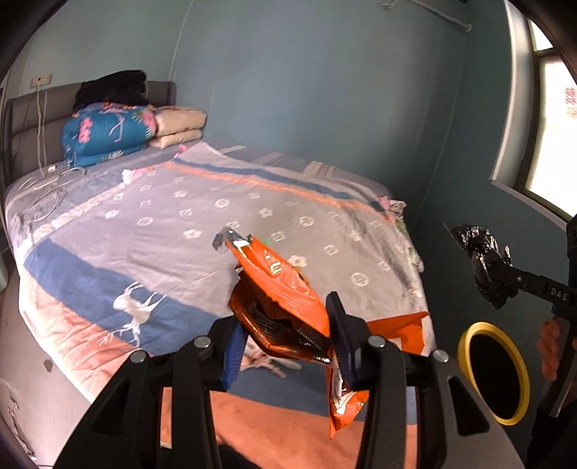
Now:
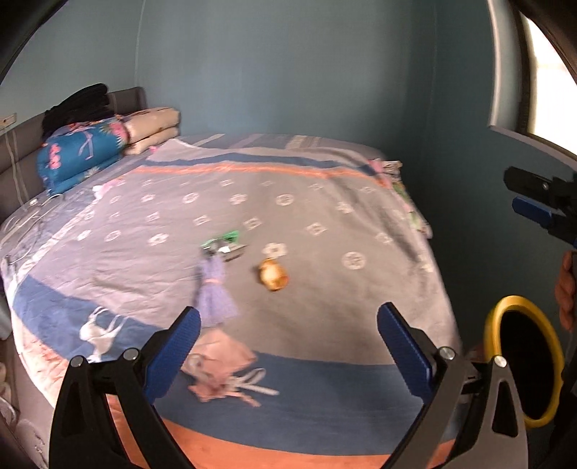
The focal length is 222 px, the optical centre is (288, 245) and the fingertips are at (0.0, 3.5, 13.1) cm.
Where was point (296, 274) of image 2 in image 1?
[314, 282]
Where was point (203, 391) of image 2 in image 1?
[243, 361]
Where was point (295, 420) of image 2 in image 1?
[313, 390]
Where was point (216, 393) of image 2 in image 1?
[253, 363]
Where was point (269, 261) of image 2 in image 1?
[293, 269]
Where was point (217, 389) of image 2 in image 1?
[255, 360]
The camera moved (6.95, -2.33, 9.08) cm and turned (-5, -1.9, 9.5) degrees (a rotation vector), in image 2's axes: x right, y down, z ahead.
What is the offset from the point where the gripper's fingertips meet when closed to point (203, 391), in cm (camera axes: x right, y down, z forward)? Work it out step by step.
Match in image 1: (243, 361)
Lens distortion: too large to triangulate
Depth ≈ 20.1 cm
Right of the camera ≈ -9.7 cm
Down from the camera ≈ 16.9 cm
From the fingertips = (right, down, depth) - fingertips = (-9.7, 16.9, 20.1) - (0.0, 3.5, 13.1) = (-9.7, 13.4, 7.0) cm
If I closed now, would that point be between the fingertips? no
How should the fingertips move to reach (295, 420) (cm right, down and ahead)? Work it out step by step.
Match in image 1: (313, 390)
Lens distortion: too large to triangulate
Depth ≈ 19.4 cm
Right of the camera ≈ 0.8 cm
Down from the camera ≈ 19.9 cm
From the fingertips = (right, down, depth) - fingertips = (0.8, 19.9, 19.4) - (0.0, 3.5, 13.1) = (0.8, 16.4, 6.3) cm
If I closed now, would that point be between the fingertips? no
